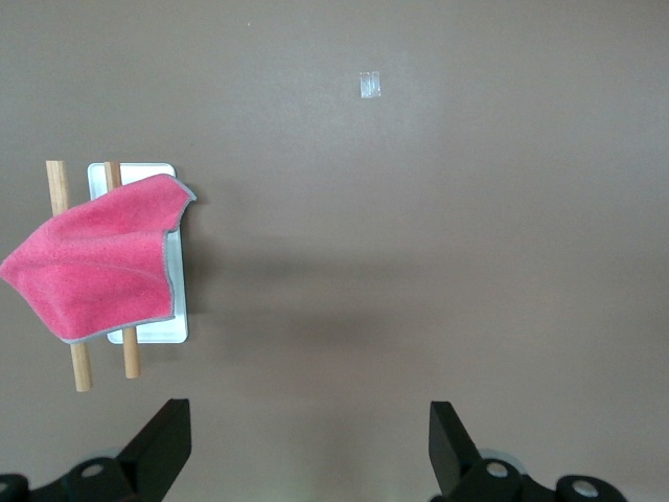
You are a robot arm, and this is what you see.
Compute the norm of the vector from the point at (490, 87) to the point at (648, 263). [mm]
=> 335
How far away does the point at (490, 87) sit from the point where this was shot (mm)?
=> 510
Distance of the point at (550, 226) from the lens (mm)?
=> 549
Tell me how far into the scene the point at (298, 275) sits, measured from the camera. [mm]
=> 550
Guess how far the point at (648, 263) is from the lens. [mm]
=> 564
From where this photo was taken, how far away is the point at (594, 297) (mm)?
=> 571
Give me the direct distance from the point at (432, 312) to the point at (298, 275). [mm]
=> 193
